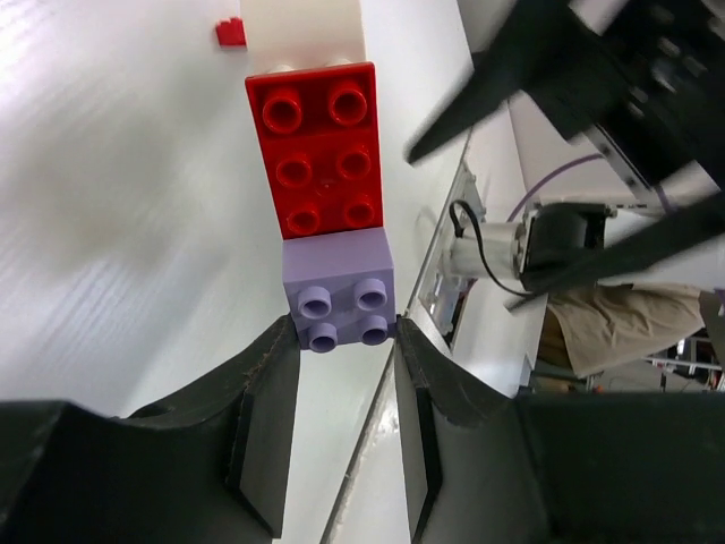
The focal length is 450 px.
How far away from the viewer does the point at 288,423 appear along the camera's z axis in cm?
12.4

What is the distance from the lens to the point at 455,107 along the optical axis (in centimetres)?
20.4

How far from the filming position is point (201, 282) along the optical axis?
238 millimetres

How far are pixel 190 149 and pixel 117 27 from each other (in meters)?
0.059

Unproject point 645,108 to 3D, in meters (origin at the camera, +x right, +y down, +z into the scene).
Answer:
(0.117, -0.069, 0.184)

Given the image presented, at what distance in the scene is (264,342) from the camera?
11.7cm

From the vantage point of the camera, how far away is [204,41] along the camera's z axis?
232mm

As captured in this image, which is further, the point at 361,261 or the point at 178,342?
the point at 178,342

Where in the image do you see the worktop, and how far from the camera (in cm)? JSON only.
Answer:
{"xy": [113, 227], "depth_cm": 19.7}

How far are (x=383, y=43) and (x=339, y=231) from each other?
0.313 m

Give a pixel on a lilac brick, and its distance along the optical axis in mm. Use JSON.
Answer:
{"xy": [340, 297], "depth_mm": 126}

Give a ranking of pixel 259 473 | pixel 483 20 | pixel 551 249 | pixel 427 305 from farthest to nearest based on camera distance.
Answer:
pixel 483 20, pixel 427 305, pixel 551 249, pixel 259 473

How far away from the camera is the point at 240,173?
0.257 m

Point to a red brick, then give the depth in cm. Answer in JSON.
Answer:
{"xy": [321, 147], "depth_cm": 11.7}

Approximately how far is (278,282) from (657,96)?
0.723 ft

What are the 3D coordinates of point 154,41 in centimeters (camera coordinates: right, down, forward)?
(-10.1, -10.9, 20.8)

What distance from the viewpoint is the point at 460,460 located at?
0.164 ft

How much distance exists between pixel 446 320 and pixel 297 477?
27.3 centimetres

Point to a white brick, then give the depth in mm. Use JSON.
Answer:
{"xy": [304, 32], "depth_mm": 116}

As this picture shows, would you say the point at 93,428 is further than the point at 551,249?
No

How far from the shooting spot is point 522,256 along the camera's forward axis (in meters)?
0.466
